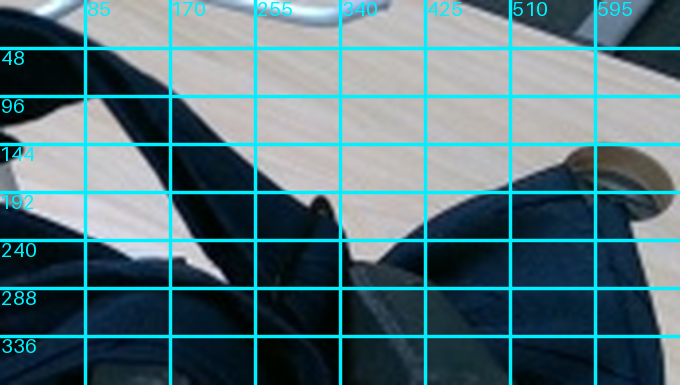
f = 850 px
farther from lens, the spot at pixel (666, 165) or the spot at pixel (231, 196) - the spot at pixel (666, 165)
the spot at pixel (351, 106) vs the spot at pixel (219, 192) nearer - the spot at pixel (219, 192)
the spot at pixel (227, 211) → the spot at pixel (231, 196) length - 0.2 centimeters
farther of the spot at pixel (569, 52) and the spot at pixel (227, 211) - the spot at pixel (569, 52)
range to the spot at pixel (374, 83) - 45.2 centimeters
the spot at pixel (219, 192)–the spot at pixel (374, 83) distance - 35.8 centimeters
